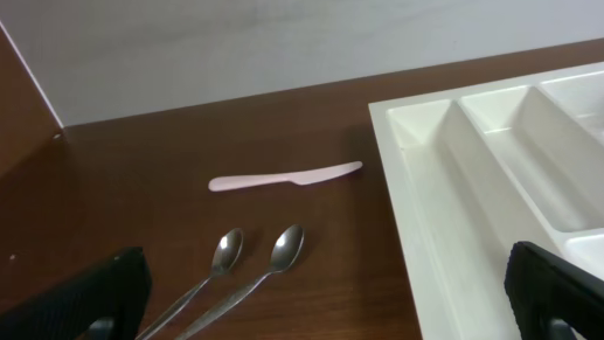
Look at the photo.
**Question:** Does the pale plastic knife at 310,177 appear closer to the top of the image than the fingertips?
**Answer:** yes

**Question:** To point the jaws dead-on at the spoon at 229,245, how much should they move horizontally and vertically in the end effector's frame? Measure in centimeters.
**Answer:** 8.9 cm to the left, 16.6 cm down

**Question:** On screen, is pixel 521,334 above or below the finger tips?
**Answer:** below

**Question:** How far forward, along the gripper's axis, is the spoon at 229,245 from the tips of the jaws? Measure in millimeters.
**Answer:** 184 mm

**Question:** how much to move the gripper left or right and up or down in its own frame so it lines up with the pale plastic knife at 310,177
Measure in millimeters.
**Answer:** 22 mm to the left, 154 mm down

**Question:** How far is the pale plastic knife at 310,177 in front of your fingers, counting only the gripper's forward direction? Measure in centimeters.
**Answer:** 27.6 cm

